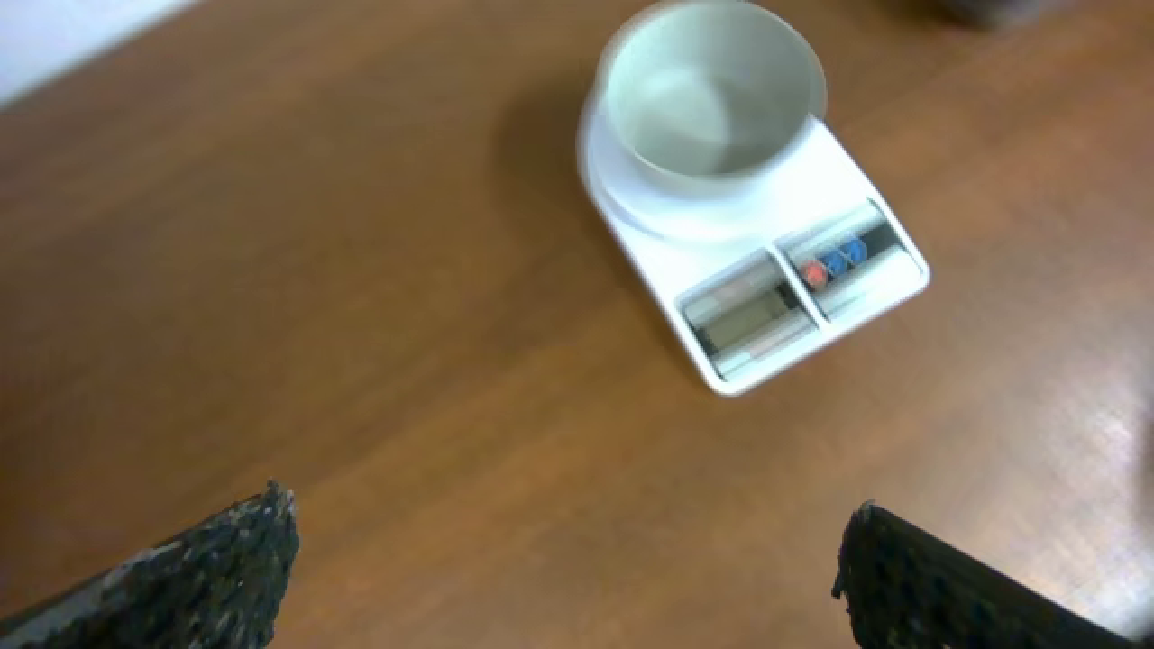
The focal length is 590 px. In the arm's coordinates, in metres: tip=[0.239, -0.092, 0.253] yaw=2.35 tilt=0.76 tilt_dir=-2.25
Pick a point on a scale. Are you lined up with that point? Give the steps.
Scale: pixel (779, 262)
Going straight down, the gripper lands at: (621, 513)
Error right in the picture ≈ 0.099 m
Error up in the picture ≈ 0.148 m
Picture right, in the arm's axes = (cos(yaw), sin(yaw)) = (cos(2.35), sin(2.35)) = (-0.703, 0.711)
Picture up, in the arm's axes = (-sin(yaw), cos(yaw)) = (-0.711, -0.703)
Move = error right × picture right + error up × picture up = 0.099 × (-0.703, 0.711) + 0.148 × (-0.711, -0.703) = (-0.175, -0.034) m
Target = tip + move = (0.239, -0.092) + (-0.175, -0.034) = (0.064, -0.126) m
Distance to move = √((-0.175)² + (-0.034)²) = 0.178 m
Lined up (within 0.02 m)? 0.178 ≥ 0.02, so no
